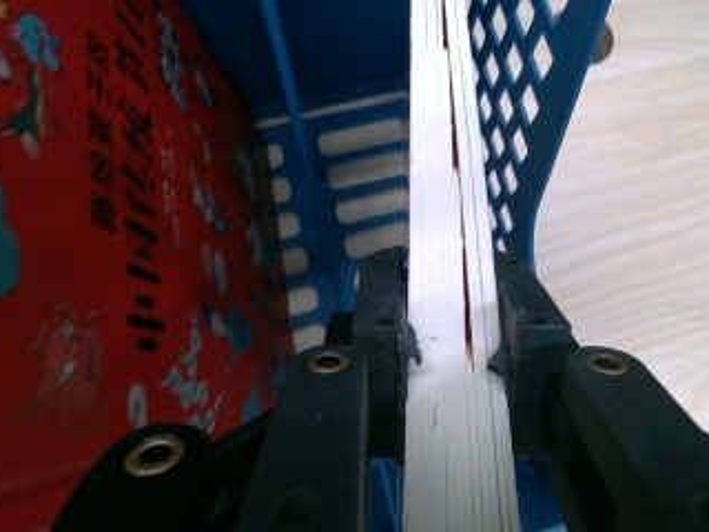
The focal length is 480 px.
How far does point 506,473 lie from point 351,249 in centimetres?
23.0

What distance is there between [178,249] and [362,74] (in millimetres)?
200

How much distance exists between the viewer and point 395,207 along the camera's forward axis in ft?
0.998

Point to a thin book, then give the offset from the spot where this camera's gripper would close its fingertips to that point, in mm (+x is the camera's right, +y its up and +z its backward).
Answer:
(442, 222), offset (-1, 17, 7)

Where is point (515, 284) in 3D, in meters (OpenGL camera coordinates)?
(0.031, -0.004, -0.092)

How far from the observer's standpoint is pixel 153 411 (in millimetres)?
127

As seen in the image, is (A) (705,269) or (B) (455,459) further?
(A) (705,269)

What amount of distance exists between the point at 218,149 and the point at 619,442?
20.1 centimetres

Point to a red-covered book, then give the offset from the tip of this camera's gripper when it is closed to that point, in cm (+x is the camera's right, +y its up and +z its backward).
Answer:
[54,222], offset (-8.1, 1.6, 0.9)

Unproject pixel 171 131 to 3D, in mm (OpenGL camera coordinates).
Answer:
(-62, 46, -171)

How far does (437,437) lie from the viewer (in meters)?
0.078

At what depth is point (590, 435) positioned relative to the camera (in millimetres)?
61

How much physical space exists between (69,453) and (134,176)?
74mm

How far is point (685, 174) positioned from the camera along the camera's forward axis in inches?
12.11

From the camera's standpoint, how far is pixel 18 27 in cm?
10.4

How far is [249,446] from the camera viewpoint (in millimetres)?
69

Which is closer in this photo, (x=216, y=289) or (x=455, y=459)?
(x=455, y=459)

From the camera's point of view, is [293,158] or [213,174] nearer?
[213,174]

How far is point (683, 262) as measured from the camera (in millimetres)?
293
